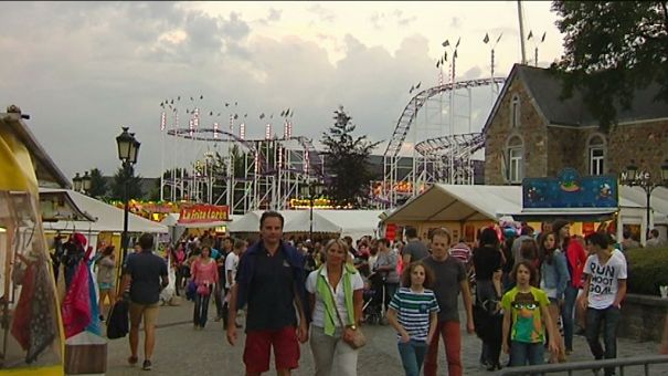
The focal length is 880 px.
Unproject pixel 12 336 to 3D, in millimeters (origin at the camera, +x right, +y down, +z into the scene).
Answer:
(-2081, 962, 5715)

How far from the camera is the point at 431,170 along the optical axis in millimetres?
70312

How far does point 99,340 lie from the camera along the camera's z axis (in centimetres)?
891

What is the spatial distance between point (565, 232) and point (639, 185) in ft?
85.1

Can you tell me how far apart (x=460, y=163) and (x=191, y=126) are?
81.3ft

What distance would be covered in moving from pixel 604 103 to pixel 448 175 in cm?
2444

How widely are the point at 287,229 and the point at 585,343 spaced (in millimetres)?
21617

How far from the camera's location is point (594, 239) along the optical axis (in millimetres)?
9727

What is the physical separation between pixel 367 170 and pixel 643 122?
20.0 m

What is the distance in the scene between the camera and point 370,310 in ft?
56.9

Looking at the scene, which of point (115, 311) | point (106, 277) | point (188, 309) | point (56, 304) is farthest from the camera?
point (188, 309)

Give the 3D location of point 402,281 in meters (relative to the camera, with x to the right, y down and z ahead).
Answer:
(0.65, 0.89, 8.41)

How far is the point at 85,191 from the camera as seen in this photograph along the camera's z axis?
36375 millimetres

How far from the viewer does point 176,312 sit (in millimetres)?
20828

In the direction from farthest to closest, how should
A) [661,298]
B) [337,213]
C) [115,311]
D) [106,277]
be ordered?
[337,213] > [106,277] > [661,298] > [115,311]

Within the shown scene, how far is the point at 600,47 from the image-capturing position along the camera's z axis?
38.1 m

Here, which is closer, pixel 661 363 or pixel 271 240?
pixel 661 363

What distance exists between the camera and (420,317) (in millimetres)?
8055

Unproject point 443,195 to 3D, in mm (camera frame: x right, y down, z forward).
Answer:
(3320, 218, 26797)

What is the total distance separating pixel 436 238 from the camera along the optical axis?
857cm

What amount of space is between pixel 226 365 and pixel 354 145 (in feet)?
159

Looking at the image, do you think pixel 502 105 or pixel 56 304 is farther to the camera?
pixel 502 105
